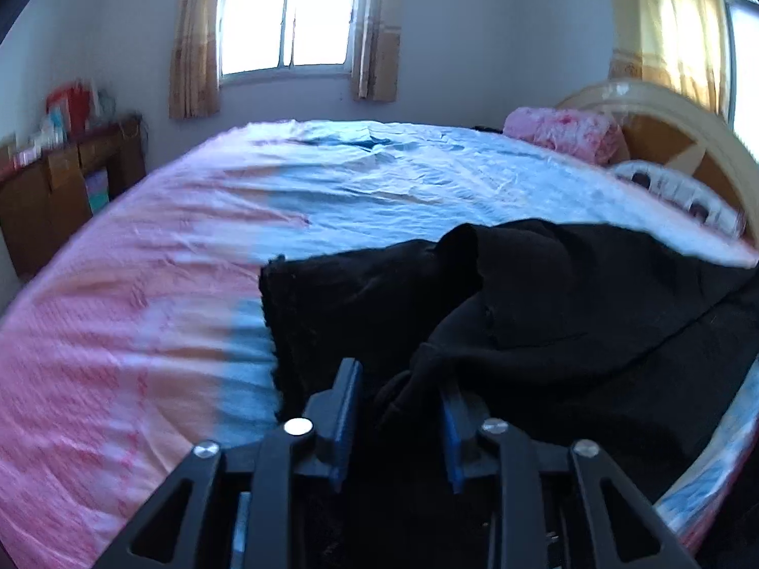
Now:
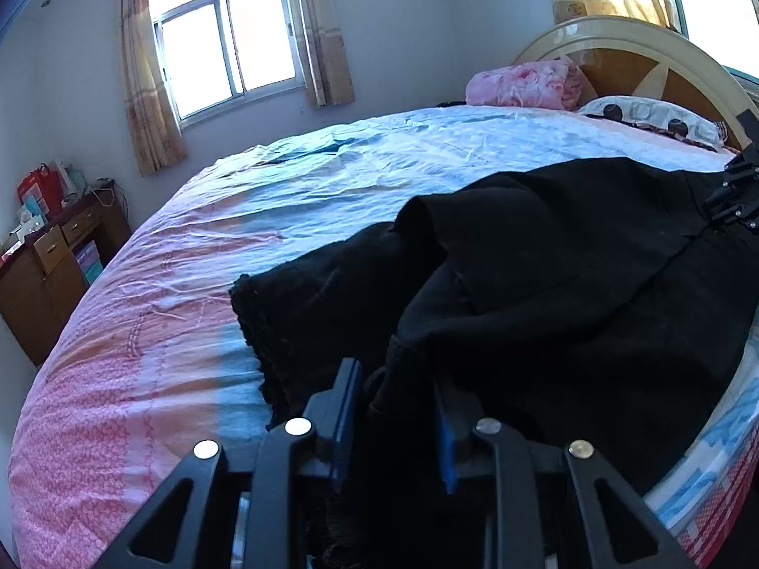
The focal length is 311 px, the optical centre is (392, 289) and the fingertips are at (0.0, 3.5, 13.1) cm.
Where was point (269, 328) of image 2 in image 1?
[297, 314]
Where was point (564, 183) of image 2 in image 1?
[591, 244]
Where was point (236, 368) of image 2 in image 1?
[247, 345]
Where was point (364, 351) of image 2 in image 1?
[384, 356]
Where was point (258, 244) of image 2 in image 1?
[283, 223]
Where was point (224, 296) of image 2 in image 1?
[245, 268]
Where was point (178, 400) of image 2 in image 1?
[179, 364]
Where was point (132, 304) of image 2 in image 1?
[143, 249]
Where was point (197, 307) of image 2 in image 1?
[213, 270]
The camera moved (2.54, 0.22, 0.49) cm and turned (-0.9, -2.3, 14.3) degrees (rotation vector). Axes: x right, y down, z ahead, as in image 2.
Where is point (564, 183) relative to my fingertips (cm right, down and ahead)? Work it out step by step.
Same point in image 1: (591, 244)
Lens distortion: too large to triangulate
Depth ~ 18.1 cm
Right of the camera ~ 11.8 cm
Down from the camera ~ -7.3 cm
Offset = (right, down, depth) - fingertips = (11.8, -7.3, 18.1) - (0.0, 3.5, 13.1) = (11.8, -10.8, 5.0) cm
Would closing now pinch that exact spot? no
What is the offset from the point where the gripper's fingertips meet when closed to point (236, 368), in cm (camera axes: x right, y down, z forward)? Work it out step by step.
Same point in image 1: (247, 345)
Lens distortion: too large to triangulate
Depth ~ 16.4 cm
Right of the camera ~ -9.3 cm
Down from the camera ~ 4.7 cm
Offset = (right, down, depth) - fingertips = (-9.3, 4.7, 16.4) - (0.0, 3.5, 13.1) = (-9.3, 1.2, 3.3) cm
Would closing now pinch that exact spot? no
